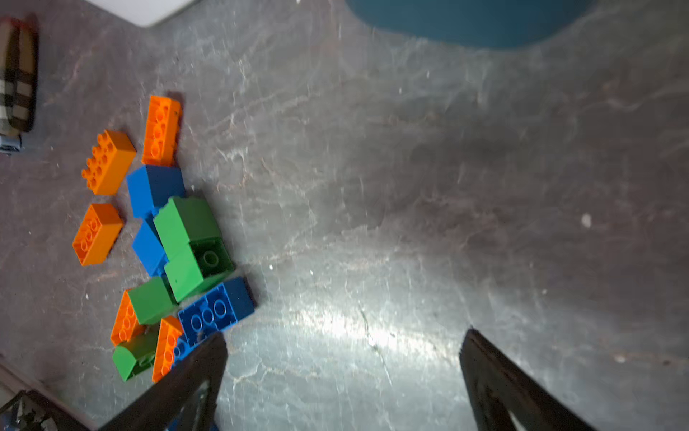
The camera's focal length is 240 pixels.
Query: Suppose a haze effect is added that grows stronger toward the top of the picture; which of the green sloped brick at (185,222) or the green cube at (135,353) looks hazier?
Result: the green sloped brick
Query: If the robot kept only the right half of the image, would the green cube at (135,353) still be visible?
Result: no
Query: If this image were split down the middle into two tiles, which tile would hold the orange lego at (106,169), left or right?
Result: left
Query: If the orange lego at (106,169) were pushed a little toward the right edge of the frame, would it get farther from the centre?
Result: no
